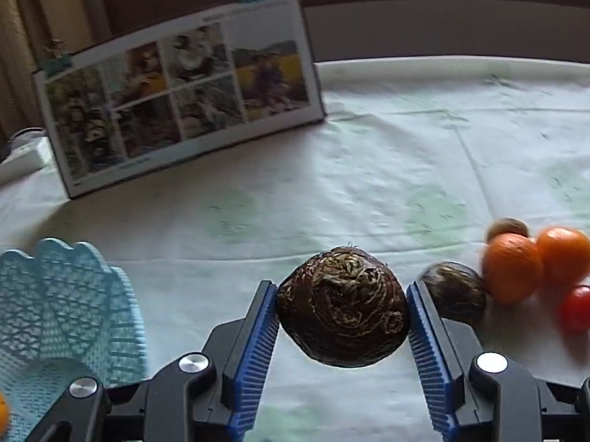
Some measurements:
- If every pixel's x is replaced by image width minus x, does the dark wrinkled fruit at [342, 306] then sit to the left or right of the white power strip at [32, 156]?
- left
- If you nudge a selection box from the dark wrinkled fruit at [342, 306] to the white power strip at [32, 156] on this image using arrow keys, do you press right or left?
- left
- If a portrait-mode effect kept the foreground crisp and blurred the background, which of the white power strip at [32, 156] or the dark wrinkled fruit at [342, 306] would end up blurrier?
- the white power strip
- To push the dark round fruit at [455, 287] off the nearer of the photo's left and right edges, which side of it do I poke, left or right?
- left
